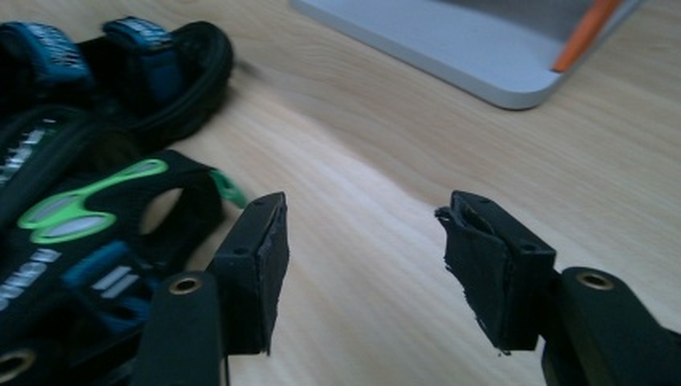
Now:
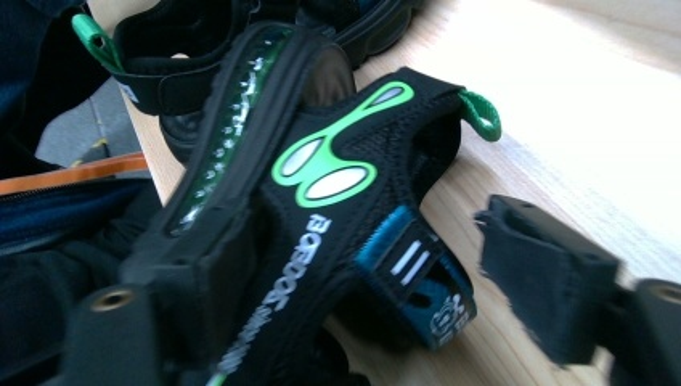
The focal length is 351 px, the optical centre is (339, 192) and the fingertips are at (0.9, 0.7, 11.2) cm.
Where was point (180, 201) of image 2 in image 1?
out of view
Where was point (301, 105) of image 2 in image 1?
[70, 171]
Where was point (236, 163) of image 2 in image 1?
out of view
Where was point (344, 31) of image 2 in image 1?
[143, 119]
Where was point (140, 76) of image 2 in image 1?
out of view
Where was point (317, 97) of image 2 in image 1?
[93, 165]
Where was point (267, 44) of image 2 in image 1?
[48, 122]
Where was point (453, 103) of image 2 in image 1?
[200, 178]
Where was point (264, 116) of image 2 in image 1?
[27, 177]
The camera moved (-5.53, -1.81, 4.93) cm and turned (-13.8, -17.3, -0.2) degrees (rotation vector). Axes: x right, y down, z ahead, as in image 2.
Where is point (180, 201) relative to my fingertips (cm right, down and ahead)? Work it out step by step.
Match in image 1: out of view, so can't triangulate
Estimated depth ≈ 11.1 cm
Right of the camera = (x - centre x) · depth / focal length = (180 - 339) · 11.1 / 351 = -5.0 cm
Down from the camera = (y - centre y) · depth / focal length = (201 - 192) · 11.1 / 351 = 0.3 cm
From the fingertips = (right, down, depth) - fingertips = (-5.0, 0.3, 11.1) - (0.9, 0.7, 11.2) = (-5.9, -0.4, -0.1) cm
Is that point where the fingertips would close? no
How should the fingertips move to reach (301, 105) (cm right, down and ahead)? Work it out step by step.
Match in image 1: (70, 171)
Lens distortion: small
Corrected for the turn = (70, 171) rotated by (13.8, 17.3, 0.2) degrees = (204, 92)
Disparity in x = 204 - 301 = -97 px
Pixels from centre = 204 - 339 = -135 px
Depth = (focal length · move right - pixels from centre · move ahead) / disparity = (351 · (-5.53) - (-135) · 4.93) / (-97) = (-1941.03 - (-665.55)) / (-97) = -1275.48 / (-97) = 13.1 cm
Right of the camera = (x - centre x) · depth / focal length = (301 - 339) · 13.1 / 351 = -1.4 cm
Down from the camera = (y - centre y) · depth / focal length = (105 - 192) · 13.1 / 351 = -3.2 cm
From the fingertips = (right, down, depth) - fingertips = (-1.4, -3.2, 13.1) - (0.9, 0.7, 11.2) = (-2.3, -3.9, 1.9) cm
Is that point where the fingertips would close? no
